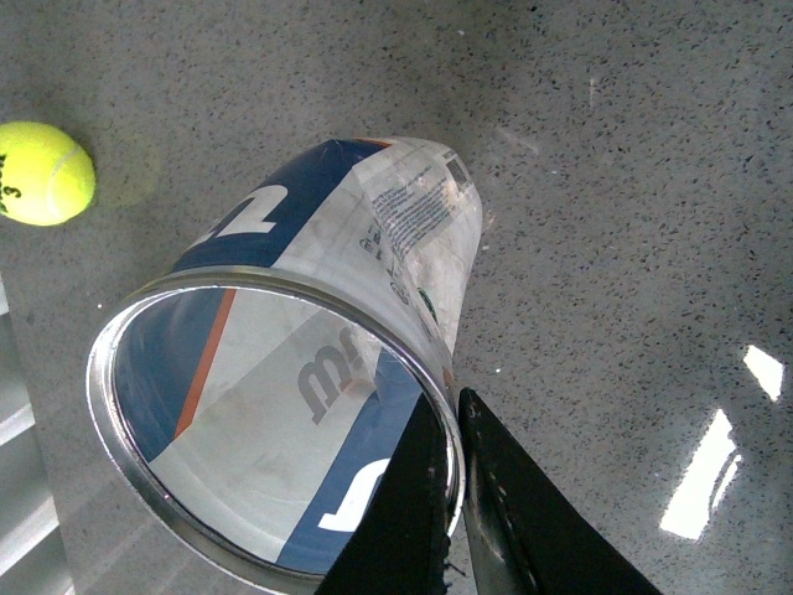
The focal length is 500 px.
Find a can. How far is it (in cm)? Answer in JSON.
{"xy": [257, 381], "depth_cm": 13.3}
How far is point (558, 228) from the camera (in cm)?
27.5
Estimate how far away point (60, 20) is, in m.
0.330
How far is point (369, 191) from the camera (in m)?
0.130
